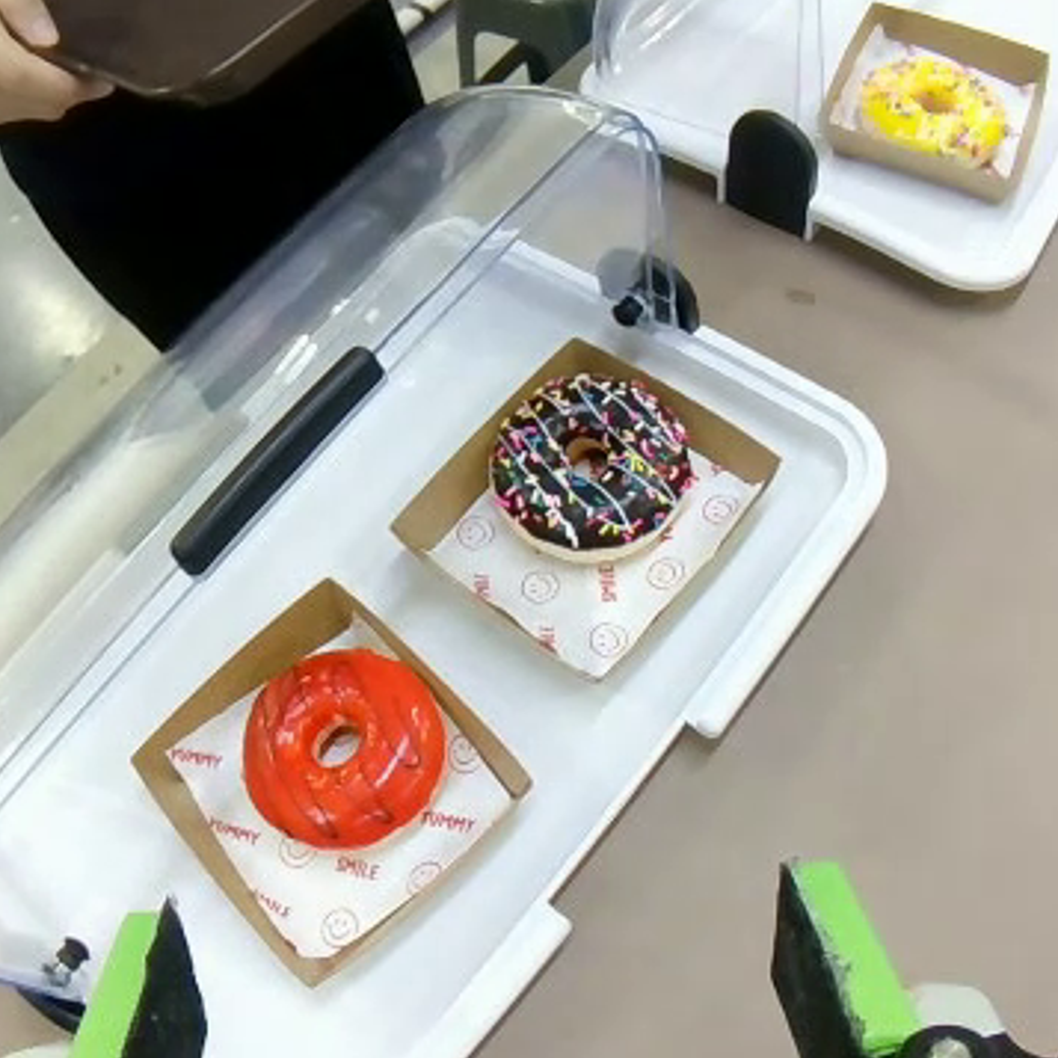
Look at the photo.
If the red-glazed donut located at <345, 691> and the yellow donut located at <923, 105> traded places in a tray, with the yellow donut located at <923, 105> moving to where the red-glazed donut located at <345, 691> is, which way in the image would the yellow donut located at <923, 105> move, left or right?
Answer:
left
When passing the yellow donut located at <923, 105> over to the red-glazed donut located at <345, 691>, does the object travel leftward in the photo?
Answer:
yes
Is the strip of image to the left of the brown paper box located at <324, 611> wider than the strip to its right?
Answer:
no
